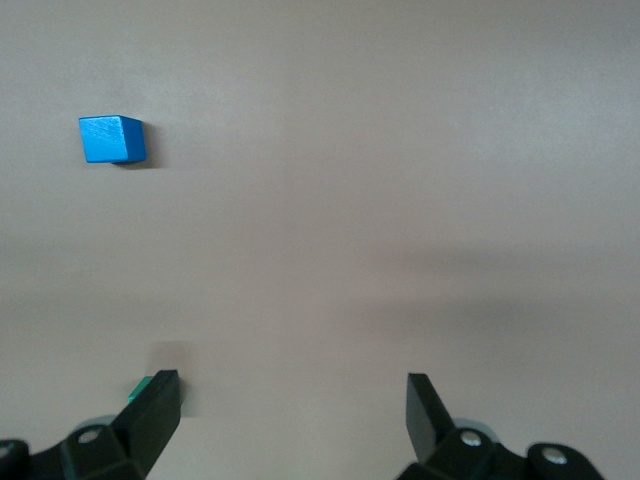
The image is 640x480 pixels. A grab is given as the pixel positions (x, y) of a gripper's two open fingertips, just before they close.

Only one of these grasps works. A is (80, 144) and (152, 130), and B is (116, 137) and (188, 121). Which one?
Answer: A

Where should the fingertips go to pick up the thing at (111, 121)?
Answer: [[105, 105], [127, 174]]

